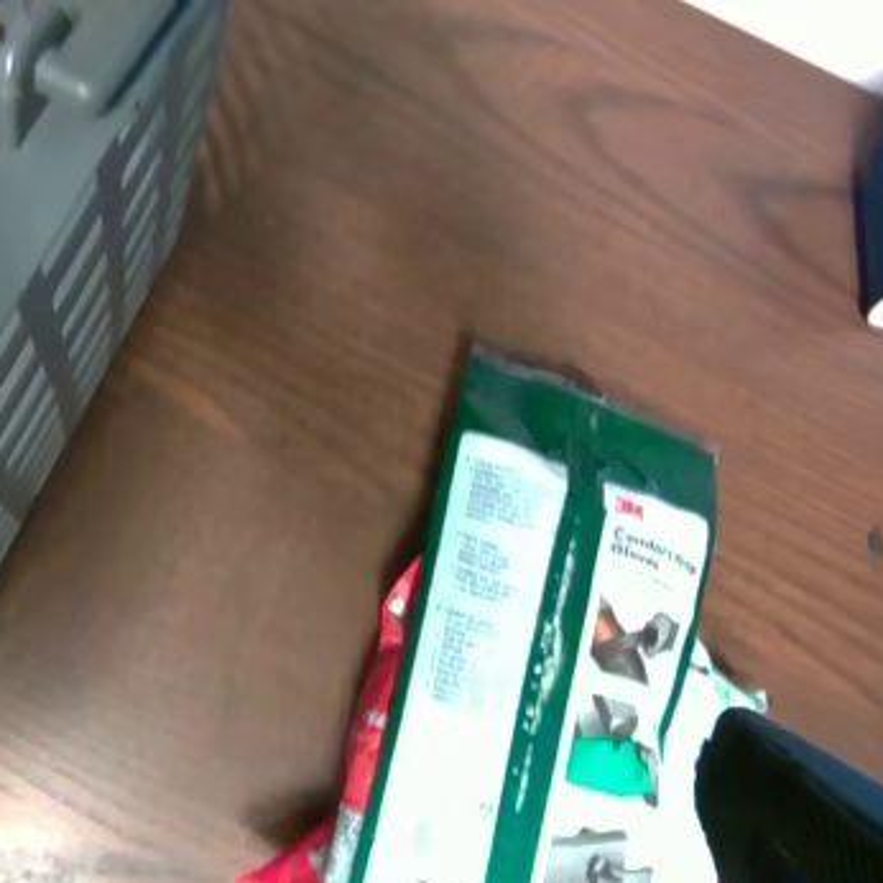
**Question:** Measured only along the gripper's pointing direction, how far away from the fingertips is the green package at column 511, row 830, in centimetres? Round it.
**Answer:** 16 centimetres.

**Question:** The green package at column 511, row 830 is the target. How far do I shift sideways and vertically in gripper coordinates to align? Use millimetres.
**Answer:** Right 77 millimetres and down 207 millimetres.

